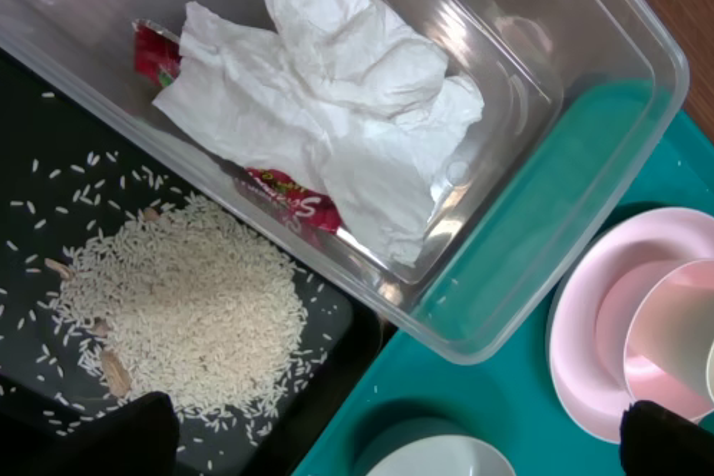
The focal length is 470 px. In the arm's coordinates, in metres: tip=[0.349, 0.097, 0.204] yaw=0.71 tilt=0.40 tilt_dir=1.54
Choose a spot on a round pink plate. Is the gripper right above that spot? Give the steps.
Round pink plate: pixel (673, 232)
Where the gripper would land: (328, 288)
Gap right in the image ~ 0.275 m
Gap up in the image ~ 0.007 m
Image right, in the arm's axes = (cos(yaw), sin(yaw)) = (cos(0.71), sin(0.71)) = (0.758, 0.652)
Image up, in the arm's axes = (-sin(yaw), cos(yaw)) = (-0.652, 0.758)
Move = gap right * image right + gap up * image up = 0.275 * (0.758, 0.652) + 0.007 * (-0.652, 0.758) = (0.204, 0.185) m
Goal = tip + move = (0.349, 0.097) + (0.204, 0.185) = (0.553, 0.282) m
Distance to move = sqrt(0.204**2 + 0.185**2) = 0.275 m
Lined up (within 0.02 m)? 0.275 >= 0.02, so no
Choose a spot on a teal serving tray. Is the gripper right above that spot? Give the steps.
Teal serving tray: pixel (493, 396)
Where the gripper would land: (328, 288)
Gap right in the image ~ 0.133 m
Gap up in the image ~ -0.113 m
Image right, in the arm's axes = (cos(yaw), sin(yaw)) = (cos(0.71), sin(0.71)) = (0.758, 0.652)
Image up, in the arm's axes = (-sin(yaw), cos(yaw)) = (-0.652, 0.758)
Move = gap right * image right + gap up * image up = 0.133 * (0.758, 0.652) + (-0.113) * (-0.652, 0.758) = (0.174, 0.001) m
Goal = tip + move = (0.349, 0.097) + (0.174, 0.001) = (0.523, 0.098) m
Distance to move = sqrt(0.174**2 + 0.001**2) = 0.174 m
Lined up (within 0.02 m)? 0.174 >= 0.02, so no
